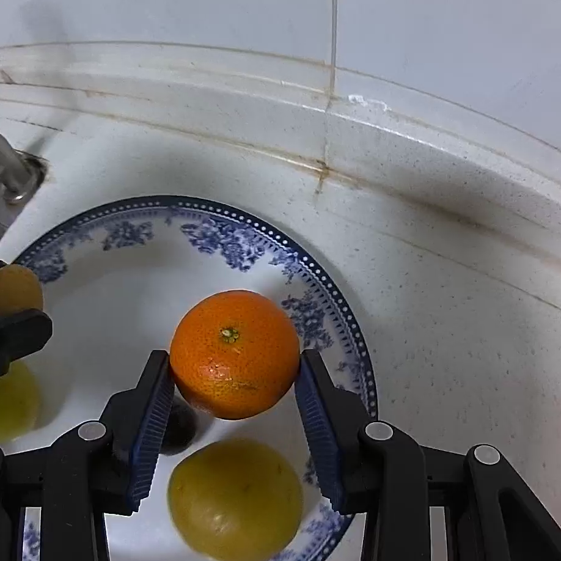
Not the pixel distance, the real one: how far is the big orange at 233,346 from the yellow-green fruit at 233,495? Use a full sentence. The distance separating the big orange at 233,346 and the yellow-green fruit at 233,495 is roughly 2.0 inches.
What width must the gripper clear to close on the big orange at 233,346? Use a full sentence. Width-wise, the big orange at 233,346 comes in at 1.5 inches.
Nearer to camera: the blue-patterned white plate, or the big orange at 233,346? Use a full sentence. Between the big orange at 233,346 and the blue-patterned white plate, the nearer to the camera turns out to be the big orange.
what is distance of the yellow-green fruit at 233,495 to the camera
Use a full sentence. The yellow-green fruit at 233,495 has a depth from the camera of 4.0 inches.
